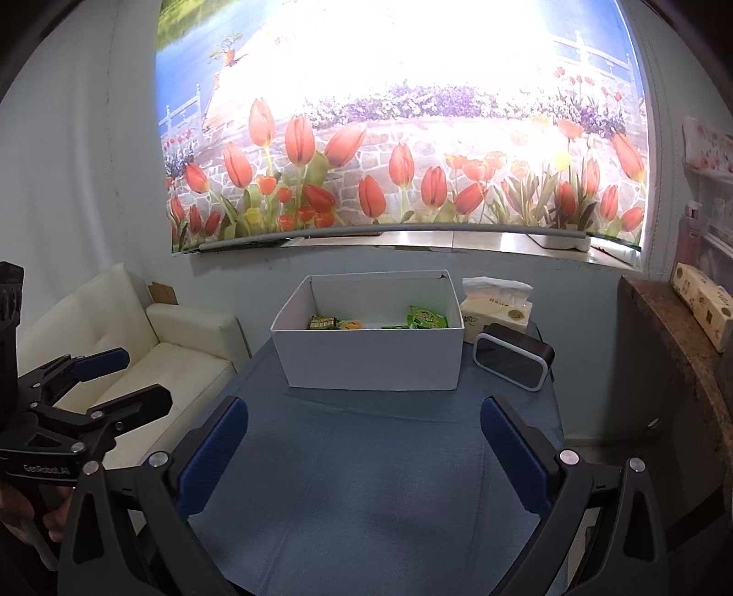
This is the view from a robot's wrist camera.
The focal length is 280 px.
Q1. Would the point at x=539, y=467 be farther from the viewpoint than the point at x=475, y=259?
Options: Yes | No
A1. No

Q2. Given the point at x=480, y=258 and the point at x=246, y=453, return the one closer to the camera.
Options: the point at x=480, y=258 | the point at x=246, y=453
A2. the point at x=246, y=453

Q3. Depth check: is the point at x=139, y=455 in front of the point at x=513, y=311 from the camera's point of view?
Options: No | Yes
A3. No

